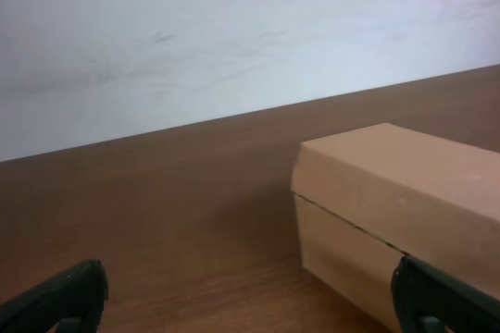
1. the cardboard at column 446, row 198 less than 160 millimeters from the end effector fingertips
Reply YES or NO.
YES.
